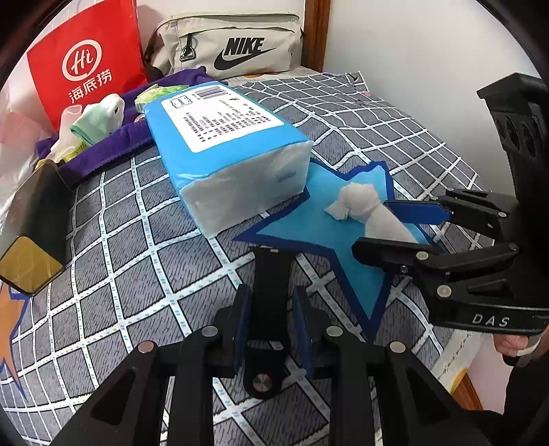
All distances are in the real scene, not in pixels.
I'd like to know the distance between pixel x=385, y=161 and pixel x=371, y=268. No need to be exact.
about 0.13 m

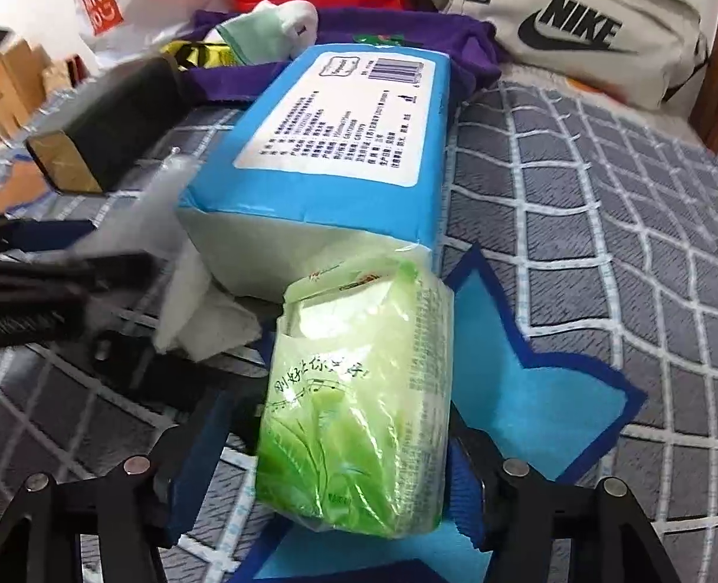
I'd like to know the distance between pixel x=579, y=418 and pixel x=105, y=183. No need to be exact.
about 0.30 m

